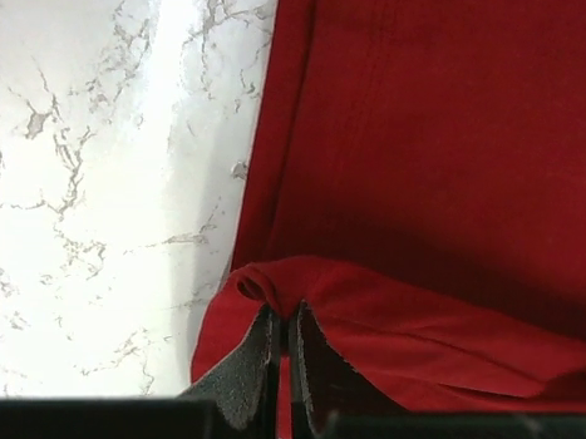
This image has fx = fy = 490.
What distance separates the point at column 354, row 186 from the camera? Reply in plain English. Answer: The z-distance from the camera to the point at column 354, row 186 is 17.9 cm.
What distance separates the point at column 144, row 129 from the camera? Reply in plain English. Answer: The z-distance from the camera to the point at column 144, row 129 is 17.0 cm.
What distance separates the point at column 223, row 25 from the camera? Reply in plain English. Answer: The z-distance from the camera to the point at column 223, row 25 is 15.3 cm.
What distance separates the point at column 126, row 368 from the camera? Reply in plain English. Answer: The z-distance from the camera to the point at column 126, row 368 is 23.5 cm.
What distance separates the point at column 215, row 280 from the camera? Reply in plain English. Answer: The z-distance from the camera to the point at column 215, row 280 is 20.6 cm.
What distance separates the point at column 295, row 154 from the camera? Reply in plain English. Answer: The z-distance from the camera to the point at column 295, row 154 is 17.3 cm.
